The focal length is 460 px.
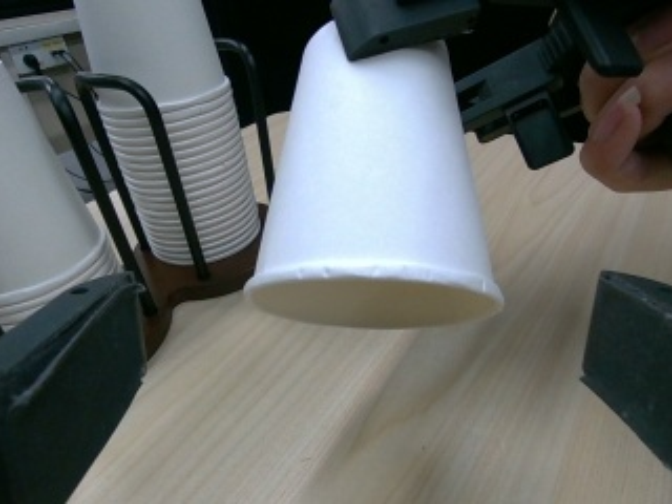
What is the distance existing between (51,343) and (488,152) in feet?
1.36

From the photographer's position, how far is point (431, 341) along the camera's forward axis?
23.1 cm

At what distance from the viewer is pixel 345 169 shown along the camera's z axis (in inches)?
4.79

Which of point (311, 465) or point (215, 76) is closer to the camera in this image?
point (311, 465)

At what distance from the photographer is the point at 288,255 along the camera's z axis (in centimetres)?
11.9

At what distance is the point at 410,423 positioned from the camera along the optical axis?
19.2 centimetres

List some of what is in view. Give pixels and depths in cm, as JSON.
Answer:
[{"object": "cup", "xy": [372, 179], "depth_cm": 11.9}]

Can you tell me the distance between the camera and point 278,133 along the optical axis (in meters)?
0.50

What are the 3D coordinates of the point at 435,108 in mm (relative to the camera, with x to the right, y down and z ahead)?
(29, -42, 133)

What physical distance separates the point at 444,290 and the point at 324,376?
11.6 centimetres

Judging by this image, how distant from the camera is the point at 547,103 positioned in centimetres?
18.6

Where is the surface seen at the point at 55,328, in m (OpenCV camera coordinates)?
(-0.039, 0.011, 0.062)

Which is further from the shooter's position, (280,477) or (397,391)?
(397,391)

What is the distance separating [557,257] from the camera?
28.0 centimetres

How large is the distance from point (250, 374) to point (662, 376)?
0.18 meters

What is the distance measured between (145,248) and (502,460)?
246 millimetres

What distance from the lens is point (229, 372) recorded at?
224 millimetres
